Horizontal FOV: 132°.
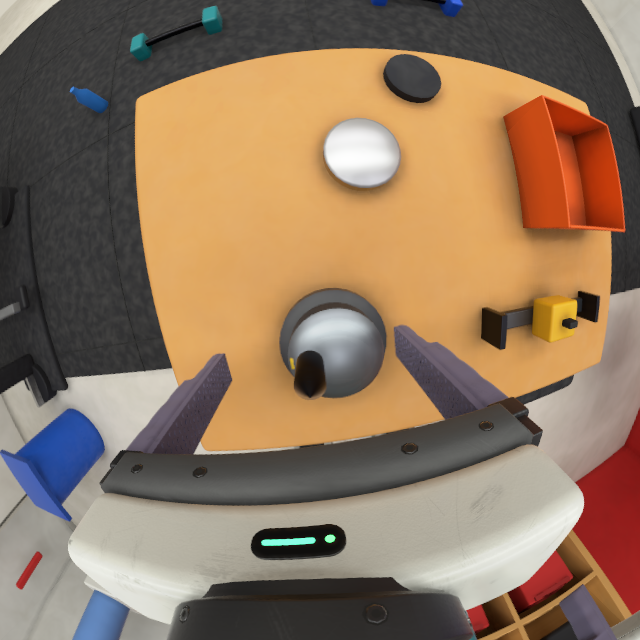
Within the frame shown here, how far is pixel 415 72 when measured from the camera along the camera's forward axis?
7.36 inches

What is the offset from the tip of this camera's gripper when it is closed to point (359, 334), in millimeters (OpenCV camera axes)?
(38, -15, 9)

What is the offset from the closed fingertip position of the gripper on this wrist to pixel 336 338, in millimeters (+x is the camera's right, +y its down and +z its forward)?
(20, -12, 9)

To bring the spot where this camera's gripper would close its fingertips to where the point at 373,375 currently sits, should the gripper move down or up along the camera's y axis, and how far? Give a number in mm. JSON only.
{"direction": "down", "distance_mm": 20}

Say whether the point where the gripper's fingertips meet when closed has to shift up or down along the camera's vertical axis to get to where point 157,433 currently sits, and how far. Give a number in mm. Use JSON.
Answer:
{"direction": "down", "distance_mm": 24}

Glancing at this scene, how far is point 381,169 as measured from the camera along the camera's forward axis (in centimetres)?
21.4

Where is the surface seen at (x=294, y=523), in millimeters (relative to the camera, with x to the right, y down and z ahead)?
(-5, 43, 47)

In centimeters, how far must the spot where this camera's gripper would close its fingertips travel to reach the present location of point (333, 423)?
12.6

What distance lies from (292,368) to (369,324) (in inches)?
2.82

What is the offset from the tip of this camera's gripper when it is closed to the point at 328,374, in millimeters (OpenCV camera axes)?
(14, 18, 16)

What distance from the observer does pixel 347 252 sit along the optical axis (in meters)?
0.248

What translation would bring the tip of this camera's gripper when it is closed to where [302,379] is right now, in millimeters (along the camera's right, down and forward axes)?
(-4, 12, -29)

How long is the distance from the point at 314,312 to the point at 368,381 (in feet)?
0.244

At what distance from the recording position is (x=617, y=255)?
1033mm

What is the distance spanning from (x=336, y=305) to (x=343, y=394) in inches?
2.99

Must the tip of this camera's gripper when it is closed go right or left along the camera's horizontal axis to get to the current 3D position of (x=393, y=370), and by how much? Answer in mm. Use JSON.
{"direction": "right", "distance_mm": 83}

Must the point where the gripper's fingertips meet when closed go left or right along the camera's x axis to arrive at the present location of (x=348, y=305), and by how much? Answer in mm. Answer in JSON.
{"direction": "right", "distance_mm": 31}

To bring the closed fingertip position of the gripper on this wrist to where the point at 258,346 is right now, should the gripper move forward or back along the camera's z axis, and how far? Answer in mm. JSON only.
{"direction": "forward", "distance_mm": 61}

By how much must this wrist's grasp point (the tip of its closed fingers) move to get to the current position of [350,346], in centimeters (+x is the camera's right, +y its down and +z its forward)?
(3.1, -0.5, 1.1)

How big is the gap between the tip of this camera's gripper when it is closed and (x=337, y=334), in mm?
27
